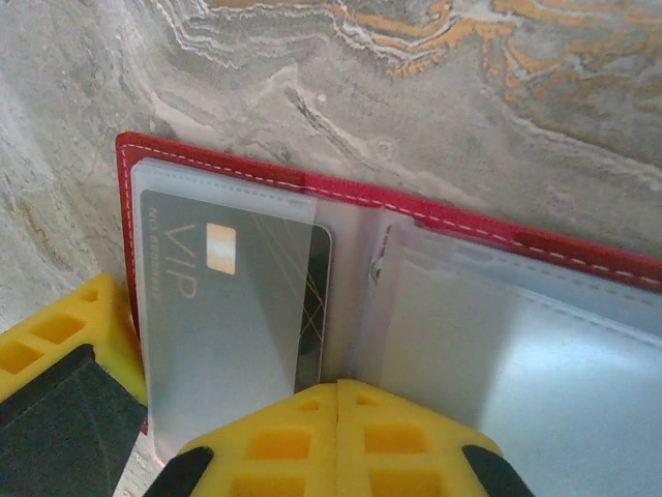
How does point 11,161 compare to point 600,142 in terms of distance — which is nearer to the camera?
point 600,142

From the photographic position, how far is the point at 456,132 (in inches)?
2.83

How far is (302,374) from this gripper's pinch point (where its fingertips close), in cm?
1.0

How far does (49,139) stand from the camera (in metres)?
0.134

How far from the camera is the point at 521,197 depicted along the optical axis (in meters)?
0.069

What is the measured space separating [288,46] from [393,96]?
26 millimetres

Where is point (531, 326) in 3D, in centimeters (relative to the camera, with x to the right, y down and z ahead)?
(3.5, 1.4, 7.0)

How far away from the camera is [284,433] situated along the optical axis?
72mm

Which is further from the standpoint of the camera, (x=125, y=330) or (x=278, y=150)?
(x=125, y=330)

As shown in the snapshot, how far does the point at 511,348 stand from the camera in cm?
7.2

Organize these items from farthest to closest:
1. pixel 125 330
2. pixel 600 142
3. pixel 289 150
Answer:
pixel 125 330
pixel 289 150
pixel 600 142

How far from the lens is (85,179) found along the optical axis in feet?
0.426

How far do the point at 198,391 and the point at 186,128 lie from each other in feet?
0.236

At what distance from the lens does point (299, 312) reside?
91 mm

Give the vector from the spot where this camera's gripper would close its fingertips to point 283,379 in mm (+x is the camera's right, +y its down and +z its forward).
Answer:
(-13, -4, 5)

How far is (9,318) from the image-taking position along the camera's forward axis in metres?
0.184

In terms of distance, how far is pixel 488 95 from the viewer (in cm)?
6.8

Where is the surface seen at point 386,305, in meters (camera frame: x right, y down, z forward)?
(0.011, 0.012, 0.083)

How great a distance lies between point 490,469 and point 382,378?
3.3 centimetres

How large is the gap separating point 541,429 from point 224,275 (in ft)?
0.245

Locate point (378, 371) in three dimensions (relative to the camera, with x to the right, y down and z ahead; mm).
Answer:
(10, 27, 88)

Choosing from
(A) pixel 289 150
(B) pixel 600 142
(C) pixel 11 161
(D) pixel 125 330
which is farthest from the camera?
(C) pixel 11 161

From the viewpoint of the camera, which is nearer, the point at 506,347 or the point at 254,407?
the point at 506,347

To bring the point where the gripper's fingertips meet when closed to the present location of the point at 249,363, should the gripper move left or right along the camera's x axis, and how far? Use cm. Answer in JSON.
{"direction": "left", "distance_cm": 2.2}

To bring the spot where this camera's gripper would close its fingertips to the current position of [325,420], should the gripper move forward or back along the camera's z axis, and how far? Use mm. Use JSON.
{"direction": "back", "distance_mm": 21}

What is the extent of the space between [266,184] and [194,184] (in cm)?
2.0

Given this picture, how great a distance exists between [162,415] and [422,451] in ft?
0.293
